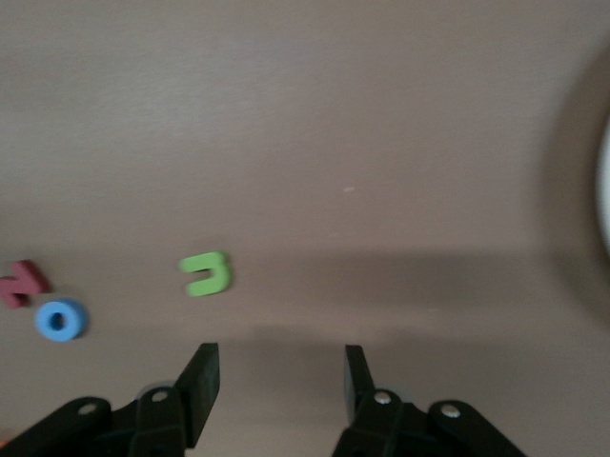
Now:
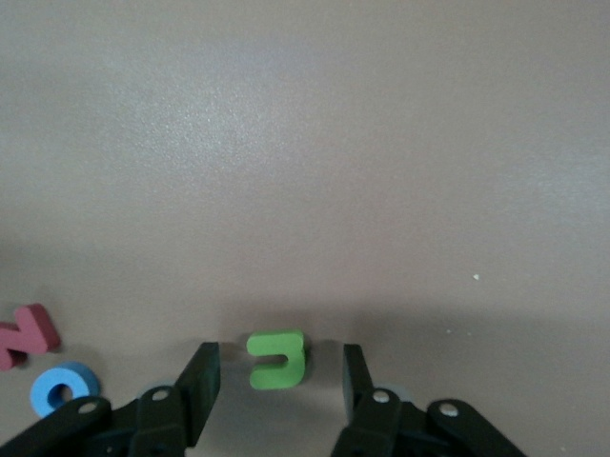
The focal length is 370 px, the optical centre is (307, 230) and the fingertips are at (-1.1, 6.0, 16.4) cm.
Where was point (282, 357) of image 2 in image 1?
[209, 270]
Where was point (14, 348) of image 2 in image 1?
[16, 292]
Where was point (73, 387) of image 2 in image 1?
[67, 314]
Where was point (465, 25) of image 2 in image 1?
out of view
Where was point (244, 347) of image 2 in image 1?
[179, 268]
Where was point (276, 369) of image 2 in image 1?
[206, 280]
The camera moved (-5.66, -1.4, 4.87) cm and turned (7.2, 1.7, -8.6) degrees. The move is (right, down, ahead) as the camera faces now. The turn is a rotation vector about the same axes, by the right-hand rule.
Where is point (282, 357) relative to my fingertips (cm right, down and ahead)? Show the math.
In image 1: (209, 270)
Lens distortion: small
With the camera's turn undone = (209, 270) rotated by (-7.2, -1.7, 8.6) degrees = (187, 302)
Shift in x = 187 - 282 = -95 px
Pixels from centre = 187 - 307 = -120 px
Depth = (focal length × move right - pixels from centre × move ahead) / shift = (370 × (-5.66) - (-120) × 4.87) / (-95) = (-2094.2 - (-584.4)) / (-95) = -1509.8 / (-95) = 15.9 cm
Right of the camera = (x - centre x) × depth / focal length = (282 - 307) × 15.9 / 370 = -1.1 cm
Down from the camera = (y - centre y) × depth / focal length = (357 - 230) × 15.9 / 370 = 5.5 cm
Offset = (right, down, depth) - fingertips = (-1.1, 5.5, 15.9) - (-1.1, 6.0, 16.4) = (0.0, -0.5, -0.5) cm
If I closed now, would that point be between the fingertips? yes
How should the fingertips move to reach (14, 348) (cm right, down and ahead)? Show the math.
In image 1: (16, 292)
Lens distortion: small
With the camera's turn undone = (16, 292) rotated by (-7.2, -1.7, 8.6) degrees = (-19, 295)
Shift in y = 295 - 348 = -53 px
Pixels from centre = 295 - 230 = 65 px
Depth = (focal length × move down - pixels from centre × move ahead) / shift = (370 × (-1.4) - 65 × 4.87) / (-53) = (-518 - 316.55) / (-53) = -834.55 / (-53) = 15.7 cm
Right of the camera = (x - centre x) × depth / focal length = (14 - 307) × 15.7 / 370 = -12.4 cm
Down from the camera = (y - centre y) × depth / focal length = (348 - 230) × 15.7 / 370 = 5.0 cm
Offset = (right, down, depth) - fingertips = (-12.4, 5.0, 15.7) - (-1.1, 6.0, 16.4) = (-11.3, -1.0, -0.7) cm
If I closed now, would that point be between the fingertips? no
